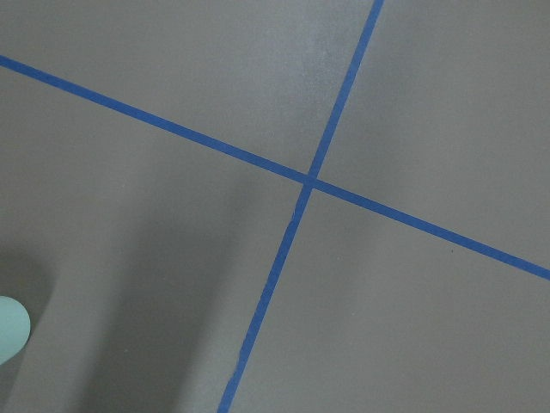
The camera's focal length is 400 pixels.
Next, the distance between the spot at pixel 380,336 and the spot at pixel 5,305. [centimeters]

34.1cm.

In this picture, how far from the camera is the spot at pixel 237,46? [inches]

16.5in.

